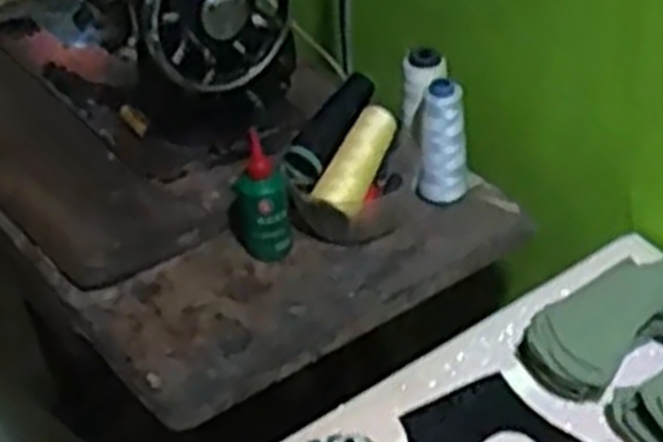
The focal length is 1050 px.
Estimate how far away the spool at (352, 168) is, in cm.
93.7
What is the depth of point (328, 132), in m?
0.924
